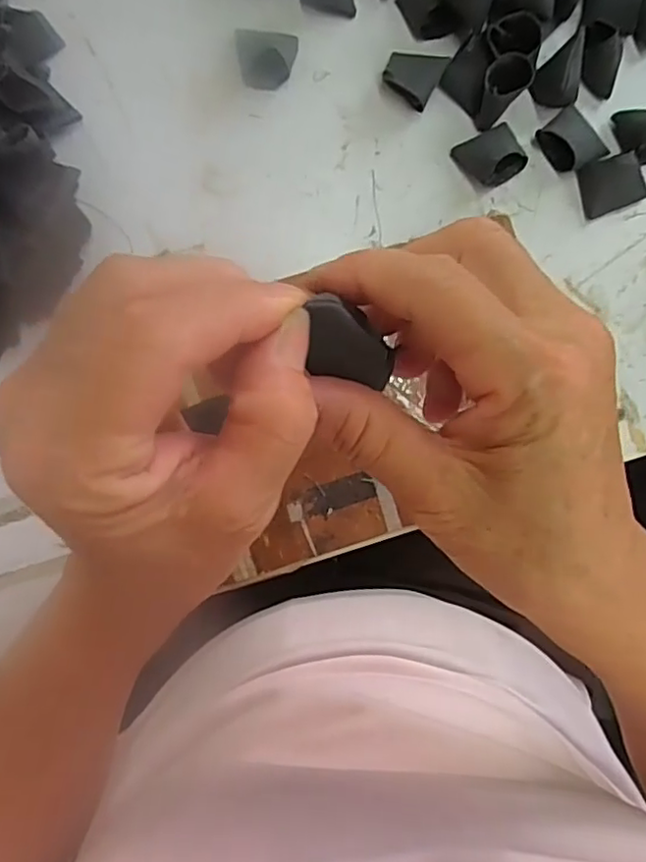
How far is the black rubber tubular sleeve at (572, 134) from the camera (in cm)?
40.3
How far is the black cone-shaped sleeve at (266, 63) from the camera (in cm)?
40.8
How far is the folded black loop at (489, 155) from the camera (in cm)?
40.0
